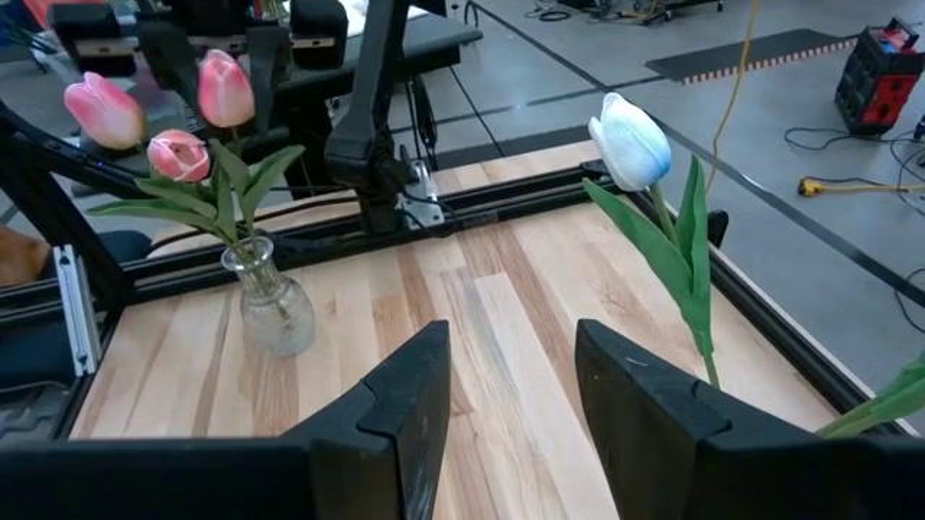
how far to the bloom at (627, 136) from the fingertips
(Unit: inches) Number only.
5.9
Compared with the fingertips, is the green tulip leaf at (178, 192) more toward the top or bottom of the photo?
top
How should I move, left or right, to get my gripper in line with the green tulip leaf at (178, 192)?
left
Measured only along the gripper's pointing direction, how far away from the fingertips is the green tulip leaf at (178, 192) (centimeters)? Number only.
22.8
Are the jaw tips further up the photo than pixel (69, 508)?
yes
